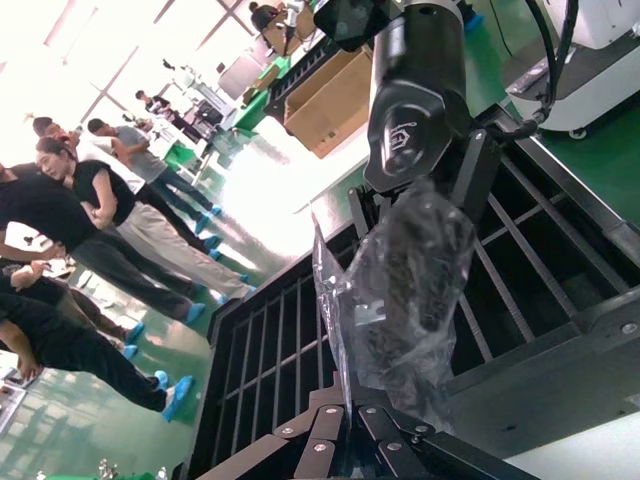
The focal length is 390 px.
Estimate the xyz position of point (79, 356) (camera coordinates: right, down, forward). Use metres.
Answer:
(-1.248, 0.618, 2.031)

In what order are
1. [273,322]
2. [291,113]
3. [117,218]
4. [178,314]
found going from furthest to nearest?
[178,314], [117,218], [291,113], [273,322]

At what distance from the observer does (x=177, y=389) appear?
7.815 ft

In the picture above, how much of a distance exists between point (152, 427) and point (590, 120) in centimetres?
282.5

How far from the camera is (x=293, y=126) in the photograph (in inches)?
46.81

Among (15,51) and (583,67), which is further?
(15,51)

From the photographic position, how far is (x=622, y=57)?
1261 millimetres

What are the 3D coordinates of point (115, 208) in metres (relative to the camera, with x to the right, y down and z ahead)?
(-1.164, -0.171, 2.241)

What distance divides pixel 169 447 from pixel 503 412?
235.9 cm

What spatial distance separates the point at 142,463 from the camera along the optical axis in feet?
7.53

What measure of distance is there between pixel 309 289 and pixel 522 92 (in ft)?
4.46

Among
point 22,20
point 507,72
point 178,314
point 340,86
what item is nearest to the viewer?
point 340,86

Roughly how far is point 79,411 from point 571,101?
4.36 meters

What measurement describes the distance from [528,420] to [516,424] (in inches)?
0.44

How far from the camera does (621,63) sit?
4.163 feet

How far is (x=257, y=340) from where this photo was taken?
64.0cm

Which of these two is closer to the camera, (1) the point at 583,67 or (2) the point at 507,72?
(1) the point at 583,67

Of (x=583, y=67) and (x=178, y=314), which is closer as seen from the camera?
(x=583, y=67)

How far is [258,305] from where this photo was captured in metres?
0.68

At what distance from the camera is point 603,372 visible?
0.31 meters

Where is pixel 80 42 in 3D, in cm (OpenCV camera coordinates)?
(-395.6, -325.8, 645.7)

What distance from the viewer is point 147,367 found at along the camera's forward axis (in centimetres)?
312.9

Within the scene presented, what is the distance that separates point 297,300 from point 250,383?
5.53 inches
